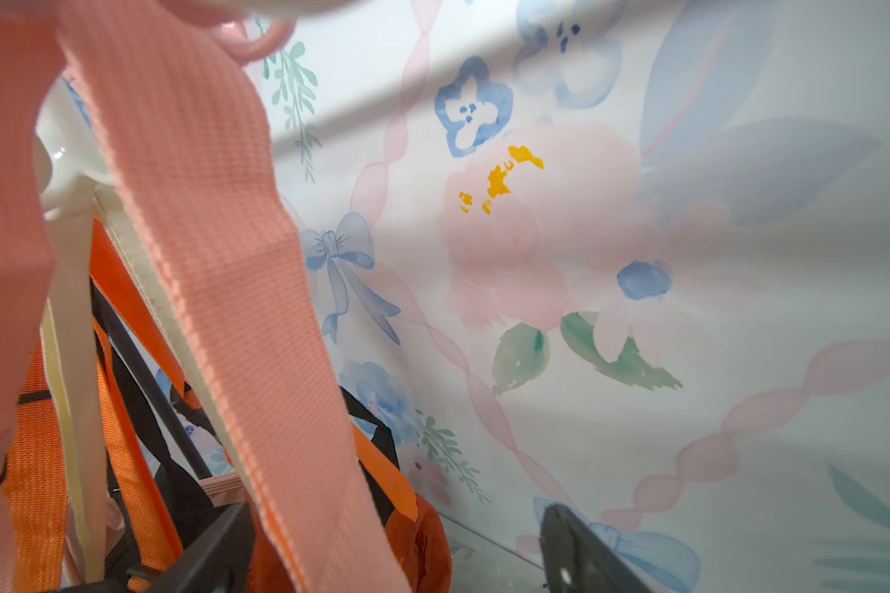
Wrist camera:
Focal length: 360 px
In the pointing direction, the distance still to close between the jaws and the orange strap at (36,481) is 4.2 in.
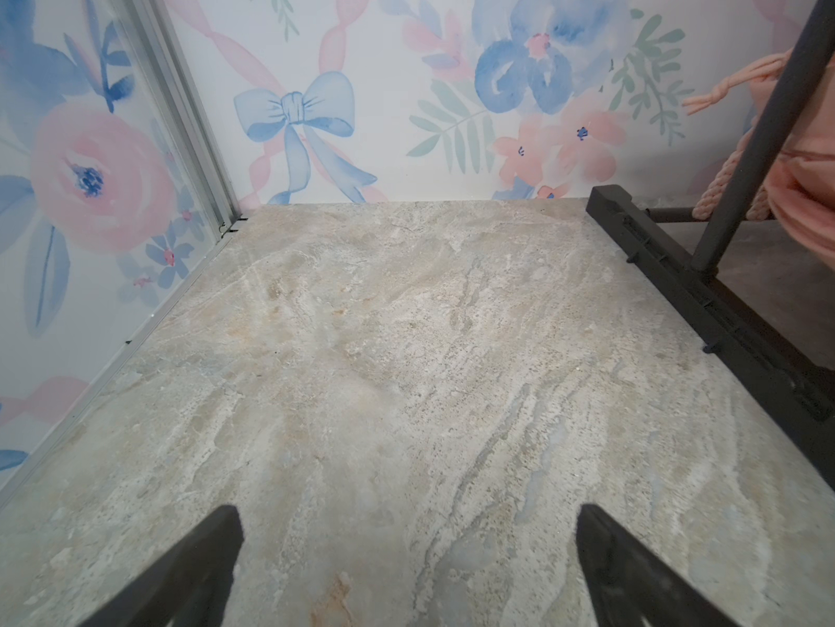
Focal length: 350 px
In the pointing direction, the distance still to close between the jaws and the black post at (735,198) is 6.4 in.
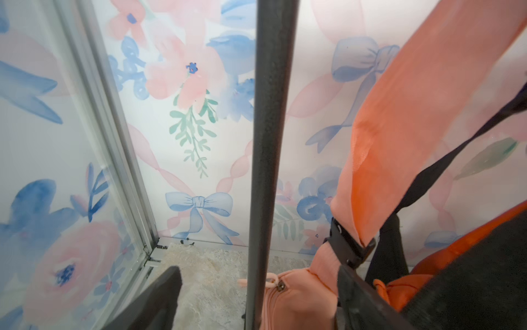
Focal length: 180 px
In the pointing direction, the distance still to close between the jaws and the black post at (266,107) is 0.7 in.
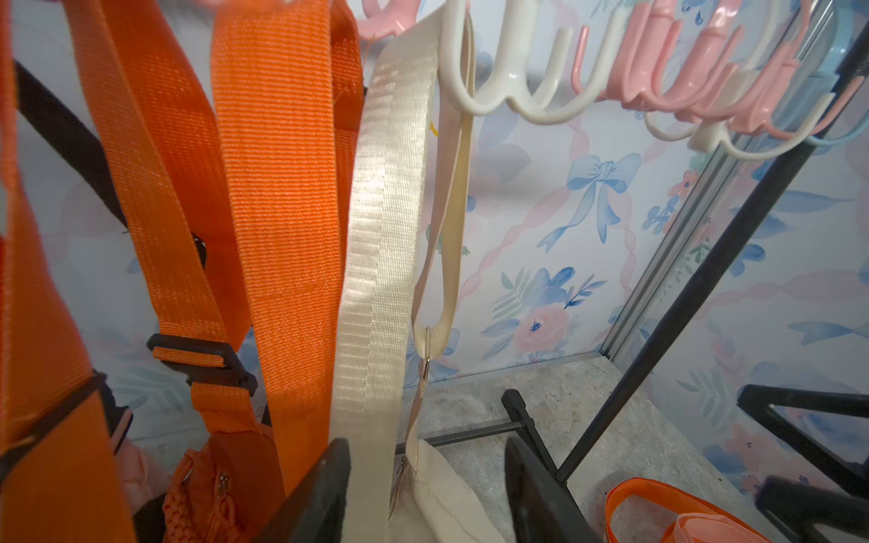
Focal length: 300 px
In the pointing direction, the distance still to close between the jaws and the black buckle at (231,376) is 3.1 in.
